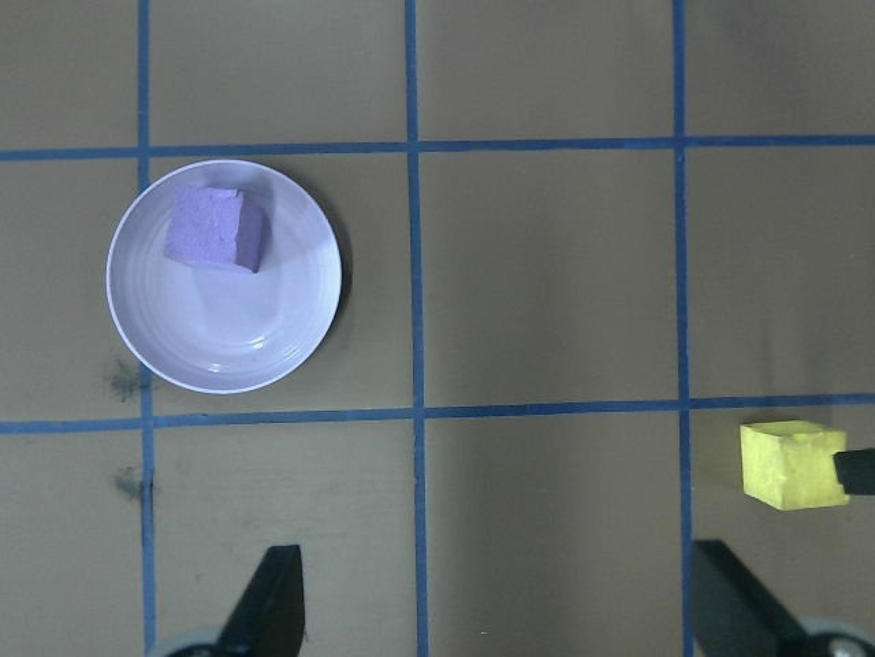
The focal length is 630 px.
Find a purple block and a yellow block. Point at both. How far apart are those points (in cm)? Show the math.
Purple block: pixel (216, 226), depth ≈ 49.9 cm
Yellow block: pixel (788, 468), depth ≈ 51.3 cm
Offset in the image plane ≈ 49.9 cm
Depth offset = 51.3 - 49.9 = 1.4 cm
Distance = √(offset in the image plane² + depth offset²) = √(49.9² + 1.4²) = 49.9 cm
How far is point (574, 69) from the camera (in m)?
0.575
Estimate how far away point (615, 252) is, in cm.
57.2
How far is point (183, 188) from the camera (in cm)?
50.0
